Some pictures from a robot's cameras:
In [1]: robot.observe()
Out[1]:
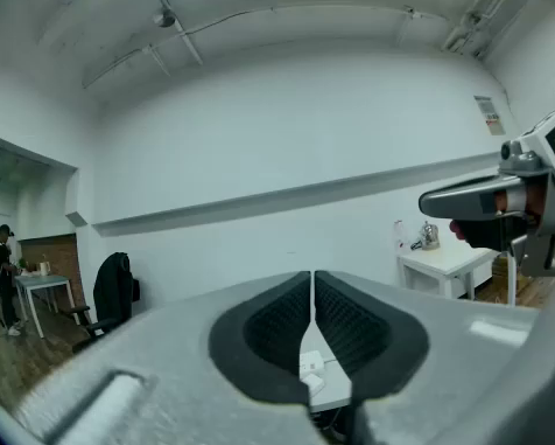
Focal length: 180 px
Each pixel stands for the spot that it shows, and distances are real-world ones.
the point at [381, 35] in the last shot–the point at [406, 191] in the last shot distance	6.3 feet
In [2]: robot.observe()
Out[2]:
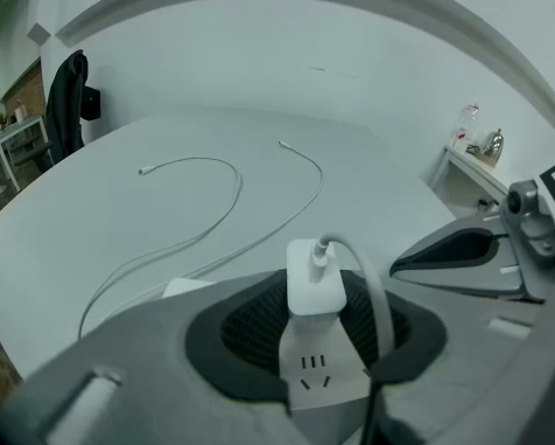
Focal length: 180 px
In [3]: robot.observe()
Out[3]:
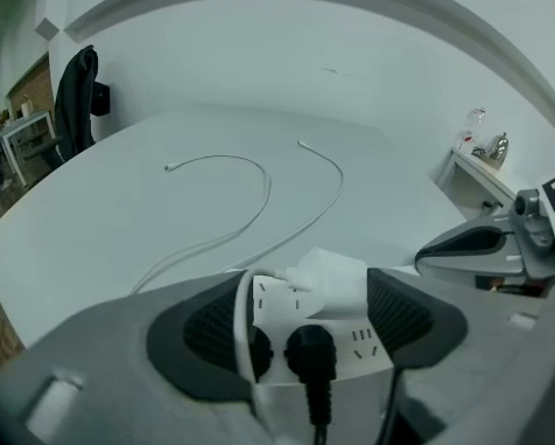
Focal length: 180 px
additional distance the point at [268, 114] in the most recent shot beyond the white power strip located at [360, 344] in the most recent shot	1.9 feet
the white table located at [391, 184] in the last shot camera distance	1.1 feet
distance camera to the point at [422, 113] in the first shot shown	3.6 feet
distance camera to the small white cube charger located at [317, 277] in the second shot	0.3 feet
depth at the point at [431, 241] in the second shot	0.4 feet
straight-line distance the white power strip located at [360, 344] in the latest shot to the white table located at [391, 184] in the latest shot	1.1 feet
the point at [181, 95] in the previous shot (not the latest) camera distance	2.9 feet
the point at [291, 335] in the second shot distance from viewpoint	0.5 feet
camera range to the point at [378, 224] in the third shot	0.8 feet
